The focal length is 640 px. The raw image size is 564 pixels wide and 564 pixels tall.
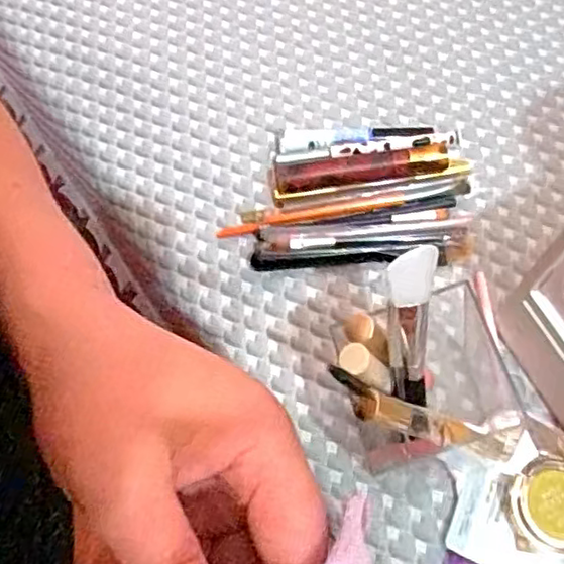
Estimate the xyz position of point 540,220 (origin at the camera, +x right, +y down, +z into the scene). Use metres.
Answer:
(0.182, -0.043, 0.436)

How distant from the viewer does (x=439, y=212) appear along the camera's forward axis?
0.424 metres

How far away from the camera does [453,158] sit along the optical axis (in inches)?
17.37

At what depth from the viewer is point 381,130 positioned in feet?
1.495

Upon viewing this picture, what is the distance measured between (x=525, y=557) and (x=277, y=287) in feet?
0.698

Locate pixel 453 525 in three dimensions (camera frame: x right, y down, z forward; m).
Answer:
(0.096, 0.134, 0.366)

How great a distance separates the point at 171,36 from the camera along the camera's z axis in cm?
50.9

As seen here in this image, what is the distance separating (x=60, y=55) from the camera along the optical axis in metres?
0.522

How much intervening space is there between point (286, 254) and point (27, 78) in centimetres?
28.2

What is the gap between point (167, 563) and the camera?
8.10 inches

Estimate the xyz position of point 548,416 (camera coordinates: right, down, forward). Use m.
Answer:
(0.163, 0.082, 0.389)

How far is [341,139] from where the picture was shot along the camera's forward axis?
0.451m

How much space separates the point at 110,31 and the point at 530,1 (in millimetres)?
356

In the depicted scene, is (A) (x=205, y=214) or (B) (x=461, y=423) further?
(A) (x=205, y=214)

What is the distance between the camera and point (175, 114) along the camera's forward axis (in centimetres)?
48.3

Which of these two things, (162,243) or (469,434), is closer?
(469,434)

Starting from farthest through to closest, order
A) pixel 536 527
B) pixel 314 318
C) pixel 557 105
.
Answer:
pixel 557 105
pixel 314 318
pixel 536 527

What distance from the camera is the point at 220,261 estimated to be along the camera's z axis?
1.459ft

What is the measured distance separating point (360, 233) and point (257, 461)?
231 millimetres

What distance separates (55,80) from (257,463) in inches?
16.22

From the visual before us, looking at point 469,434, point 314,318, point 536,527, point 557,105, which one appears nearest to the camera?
point 536,527

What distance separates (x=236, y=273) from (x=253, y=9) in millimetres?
234
